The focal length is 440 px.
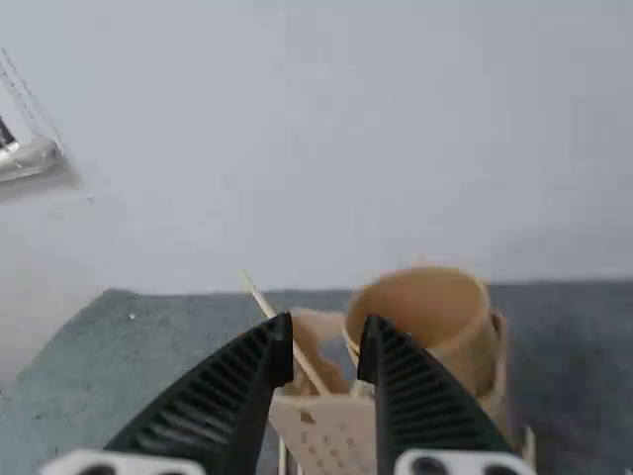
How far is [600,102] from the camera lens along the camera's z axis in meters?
0.35

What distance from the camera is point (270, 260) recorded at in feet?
1.93

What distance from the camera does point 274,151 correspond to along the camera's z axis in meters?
0.48

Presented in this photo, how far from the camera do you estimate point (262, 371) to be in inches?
4.12

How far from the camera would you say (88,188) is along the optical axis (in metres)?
0.60

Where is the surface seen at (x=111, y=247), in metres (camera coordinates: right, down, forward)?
(-0.318, 0.014, 0.662)

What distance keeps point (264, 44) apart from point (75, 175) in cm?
34.0

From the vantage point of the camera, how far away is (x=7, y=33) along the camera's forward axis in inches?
19.26

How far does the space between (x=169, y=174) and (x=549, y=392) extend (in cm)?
46.3

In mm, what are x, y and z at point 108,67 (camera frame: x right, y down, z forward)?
(-232, -182, 477)

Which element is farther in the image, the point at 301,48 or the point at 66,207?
the point at 66,207

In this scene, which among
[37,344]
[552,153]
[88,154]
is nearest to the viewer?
[552,153]

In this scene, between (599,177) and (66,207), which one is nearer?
(599,177)

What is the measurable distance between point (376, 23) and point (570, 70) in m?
0.16

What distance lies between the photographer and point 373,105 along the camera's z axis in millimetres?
414

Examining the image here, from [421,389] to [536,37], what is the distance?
33.5 cm

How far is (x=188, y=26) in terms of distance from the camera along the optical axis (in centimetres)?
42.2
